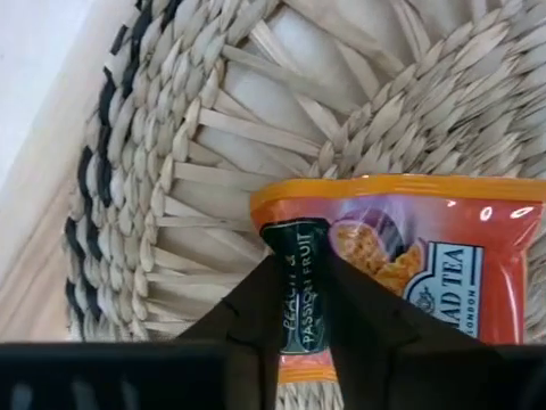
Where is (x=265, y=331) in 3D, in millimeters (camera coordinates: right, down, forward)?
(-1, 22, 65)

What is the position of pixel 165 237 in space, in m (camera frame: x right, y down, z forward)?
(-0.032, 0.010, 0.110)

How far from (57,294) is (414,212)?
0.117m

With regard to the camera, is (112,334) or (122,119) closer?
(122,119)

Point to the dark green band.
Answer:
(297, 268)

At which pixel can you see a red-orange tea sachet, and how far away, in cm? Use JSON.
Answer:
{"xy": [416, 256], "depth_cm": 9.0}

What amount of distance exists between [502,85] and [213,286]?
94 mm

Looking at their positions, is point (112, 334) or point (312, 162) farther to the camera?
point (112, 334)

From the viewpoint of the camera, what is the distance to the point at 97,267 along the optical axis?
11.6 centimetres

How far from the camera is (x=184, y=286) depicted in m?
0.114

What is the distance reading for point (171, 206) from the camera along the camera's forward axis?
0.107 metres

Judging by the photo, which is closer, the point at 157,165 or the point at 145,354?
the point at 145,354

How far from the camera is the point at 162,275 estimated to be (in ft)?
0.373

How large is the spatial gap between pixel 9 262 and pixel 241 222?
83 millimetres

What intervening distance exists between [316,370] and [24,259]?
0.102 metres

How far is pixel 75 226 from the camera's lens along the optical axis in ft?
0.368

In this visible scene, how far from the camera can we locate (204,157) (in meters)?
0.103

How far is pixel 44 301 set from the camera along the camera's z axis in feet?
0.414

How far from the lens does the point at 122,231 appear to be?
0.365 ft
